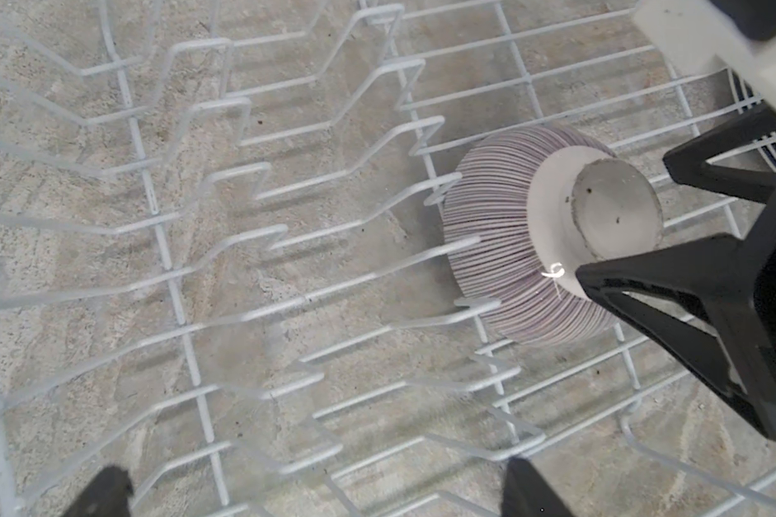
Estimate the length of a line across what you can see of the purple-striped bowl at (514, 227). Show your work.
Real size ≈ 9.9 cm
Edges: (489, 322), (597, 141)
Size in pixels = √((597 - 489)² + (322 - 141)²) = 211 px
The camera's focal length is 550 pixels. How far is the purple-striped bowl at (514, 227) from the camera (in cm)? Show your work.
Depth = focal length · real size / size in pixels = 550 · 9.9 / 211 = 25.8 cm
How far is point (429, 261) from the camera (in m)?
0.317
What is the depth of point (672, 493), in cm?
32.2
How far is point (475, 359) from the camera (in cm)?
30.8
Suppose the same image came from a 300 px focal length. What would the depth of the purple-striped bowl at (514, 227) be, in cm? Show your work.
Depth = focal length · real size / size in pixels = 300 · 9.9 / 211 = 14.1 cm
